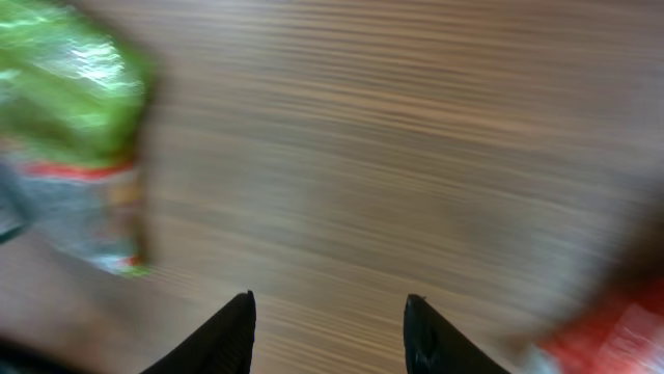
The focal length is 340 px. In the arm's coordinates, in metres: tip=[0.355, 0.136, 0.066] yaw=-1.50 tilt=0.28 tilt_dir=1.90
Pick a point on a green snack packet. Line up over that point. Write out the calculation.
Green snack packet: at (75, 74)
Where the gripper would land: (374, 183)
Error right in the picture ≈ -0.144 m
Error up in the picture ≈ 0.046 m
Picture right, in the arm's axes = (cos(yaw), sin(yaw)) = (cos(-1.50), sin(-1.50)) = (0.071, -0.997)
Picture up, in the arm's axes = (-sin(yaw), cos(yaw)) = (0.997, 0.071)
Move = error right * picture right + error up * picture up = -0.144 * (0.071, -0.997) + 0.046 * (0.997, 0.071) = (0.036, 0.147) m
New position = tip + move = (0.355, 0.136) + (0.036, 0.147) = (0.391, 0.283) m
Distance to move = sqrt(0.036^2 + 0.147^2) = 0.151 m
Lined up before moving (within 0.02 m)? 0.151 >= 0.02, so no
